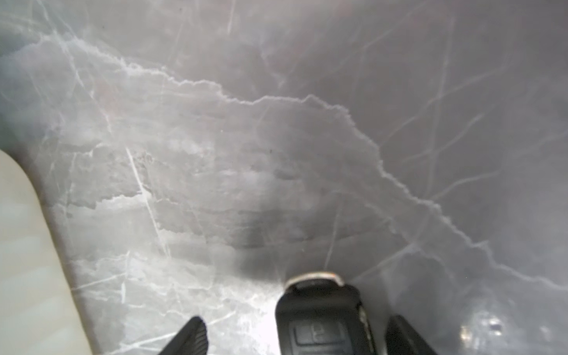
[request] Quick one: depth of the point at x=492, y=281? Round it.
[reply] 8 cm
[request] how far is the point at x=345, y=25 from the point at x=217, y=247 in real life
Round it.
[reply] 9 cm
[request] How much distance separates the camera from the point at x=202, y=306? Round it.
[reply] 12 cm
